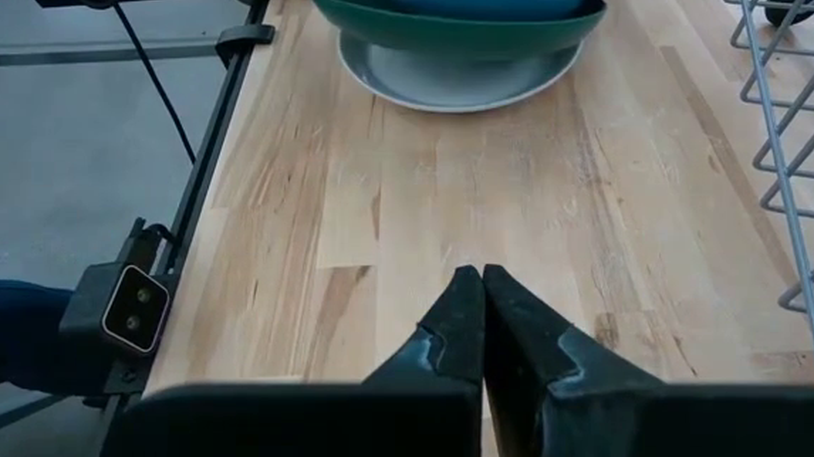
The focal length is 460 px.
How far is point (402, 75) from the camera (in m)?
0.418
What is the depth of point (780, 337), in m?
0.274
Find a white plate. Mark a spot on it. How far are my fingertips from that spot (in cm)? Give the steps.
Where the fingertips would meet: at (485, 291), depth ≈ 10.9 cm
White plate: at (455, 88), depth ≈ 40.5 cm
Ahead = object depth - fingertip depth = 40.5 - 10.9 = 29.6 cm
Right of the fingertips ≈ 0.2 cm
Down from the fingertips ≈ -12.8 cm
Straight-line distance = √(ahead² + right² + down²) = √(29.6² + 0.2² + (-12.8)²) = 32.2 cm
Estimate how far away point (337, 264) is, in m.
0.322
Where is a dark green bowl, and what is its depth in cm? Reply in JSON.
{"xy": [455, 27], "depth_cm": 32.7}
